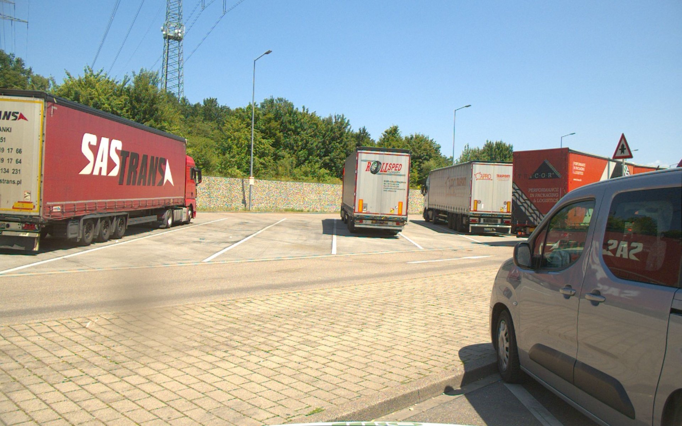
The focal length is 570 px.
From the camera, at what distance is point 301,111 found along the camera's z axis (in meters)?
58.8

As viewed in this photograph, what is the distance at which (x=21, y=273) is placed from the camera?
1216 centimetres

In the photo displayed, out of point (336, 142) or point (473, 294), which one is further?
point (336, 142)

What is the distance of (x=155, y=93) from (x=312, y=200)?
16.8 m

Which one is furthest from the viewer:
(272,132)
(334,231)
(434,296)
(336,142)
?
(336,142)

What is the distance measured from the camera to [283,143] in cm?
5551

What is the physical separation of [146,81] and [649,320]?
46.4m

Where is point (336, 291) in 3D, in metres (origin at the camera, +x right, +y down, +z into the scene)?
(-0.16, 1.26, 9.19)

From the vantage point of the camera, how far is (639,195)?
3.38 meters

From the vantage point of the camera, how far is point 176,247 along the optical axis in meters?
18.5

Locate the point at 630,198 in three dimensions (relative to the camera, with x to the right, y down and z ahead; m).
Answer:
(1.72, -0.06, 3.47)

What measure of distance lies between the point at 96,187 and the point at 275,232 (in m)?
10.2

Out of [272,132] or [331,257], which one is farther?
[272,132]

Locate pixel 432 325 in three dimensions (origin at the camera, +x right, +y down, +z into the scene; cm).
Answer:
(106, 136, 709)

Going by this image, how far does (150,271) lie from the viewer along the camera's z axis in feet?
42.6

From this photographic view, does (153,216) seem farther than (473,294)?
Yes

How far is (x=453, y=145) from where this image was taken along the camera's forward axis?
6908 centimetres

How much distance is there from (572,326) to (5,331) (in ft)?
17.9

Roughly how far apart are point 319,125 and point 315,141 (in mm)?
2559

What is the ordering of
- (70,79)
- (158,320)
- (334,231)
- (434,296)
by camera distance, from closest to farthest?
(158,320) < (434,296) < (334,231) < (70,79)

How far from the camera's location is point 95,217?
17813 millimetres

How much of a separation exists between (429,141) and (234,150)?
30.8 meters

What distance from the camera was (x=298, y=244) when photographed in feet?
70.5
